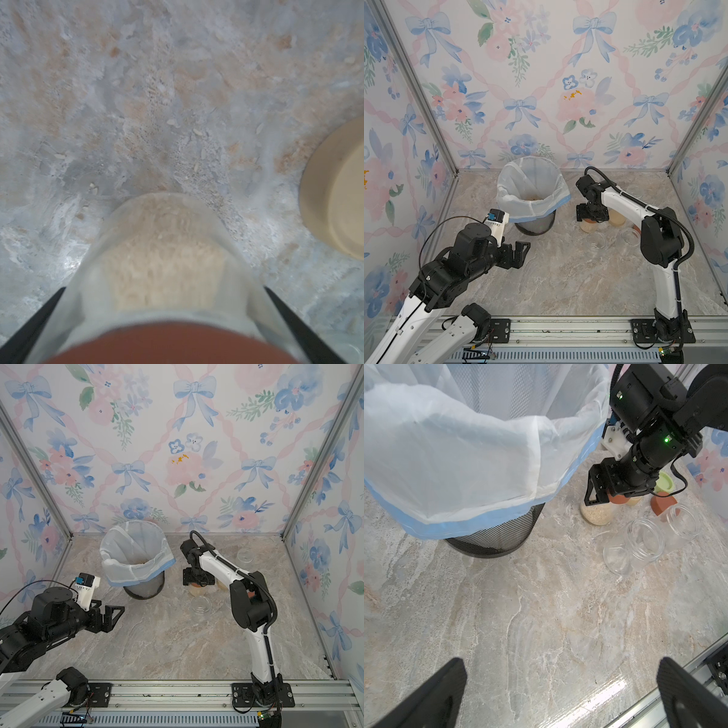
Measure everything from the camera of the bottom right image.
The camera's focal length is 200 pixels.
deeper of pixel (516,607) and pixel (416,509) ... Pixel (516,607).
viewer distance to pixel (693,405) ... 0.222 metres.
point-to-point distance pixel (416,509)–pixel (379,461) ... 0.048 metres.
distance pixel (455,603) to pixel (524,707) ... 0.185 metres.
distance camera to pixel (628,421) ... 0.283 metres.
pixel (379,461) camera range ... 0.148 metres.
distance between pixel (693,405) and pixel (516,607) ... 0.363 metres.
